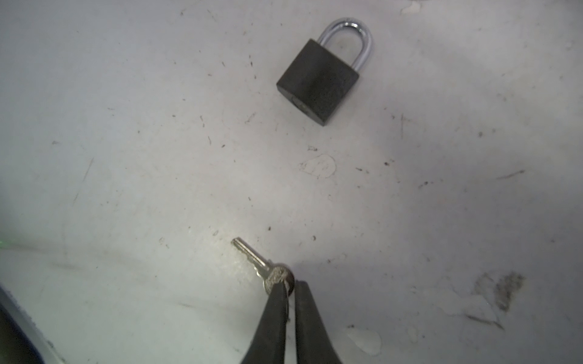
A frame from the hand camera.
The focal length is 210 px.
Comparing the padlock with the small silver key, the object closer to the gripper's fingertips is the small silver key.
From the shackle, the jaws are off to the left as seen in the photo.
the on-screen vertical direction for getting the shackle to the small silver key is down
